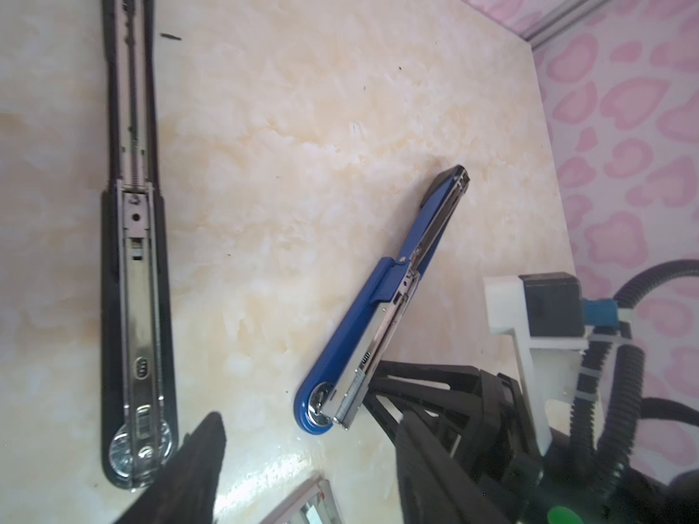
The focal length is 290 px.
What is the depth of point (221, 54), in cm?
22.0
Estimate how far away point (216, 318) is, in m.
0.193
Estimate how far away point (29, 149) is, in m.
0.155
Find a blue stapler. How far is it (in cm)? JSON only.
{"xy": [333, 390], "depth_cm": 21.5}
